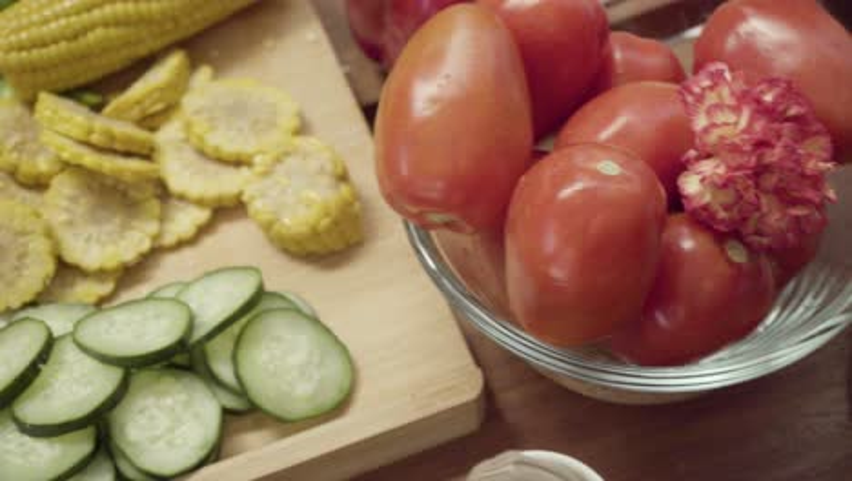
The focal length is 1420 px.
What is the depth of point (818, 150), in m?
0.462
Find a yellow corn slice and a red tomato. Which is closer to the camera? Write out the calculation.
Yellow corn slice: pixel (304, 199), depth ≈ 57.3 cm
Red tomato: pixel (583, 243), depth ≈ 44.2 cm
Depths: 44.2 < 57.3
Closer to the camera: red tomato
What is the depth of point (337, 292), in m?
0.571
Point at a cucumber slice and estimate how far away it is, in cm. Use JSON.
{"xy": [292, 365], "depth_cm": 52.9}
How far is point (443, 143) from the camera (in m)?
0.453
